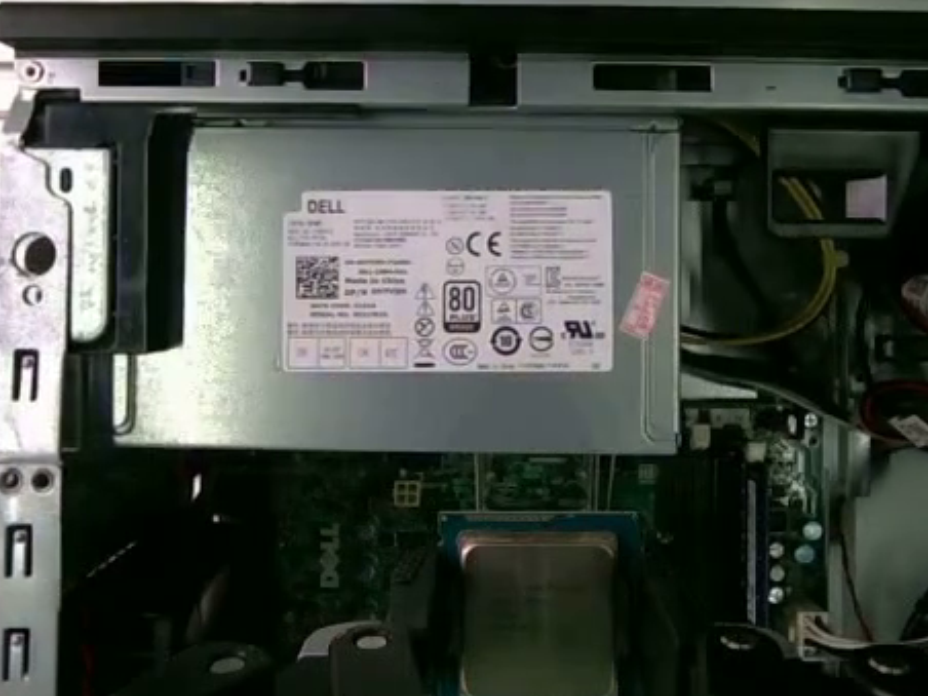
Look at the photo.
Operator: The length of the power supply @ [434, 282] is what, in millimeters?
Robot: 116 millimeters
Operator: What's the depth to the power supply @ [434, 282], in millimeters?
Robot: 192 millimeters
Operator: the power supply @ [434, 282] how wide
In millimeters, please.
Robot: 79 millimeters
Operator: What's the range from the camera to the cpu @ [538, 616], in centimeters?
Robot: 15.0 centimeters
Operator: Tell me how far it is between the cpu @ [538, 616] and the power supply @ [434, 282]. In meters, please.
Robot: 0.077 meters
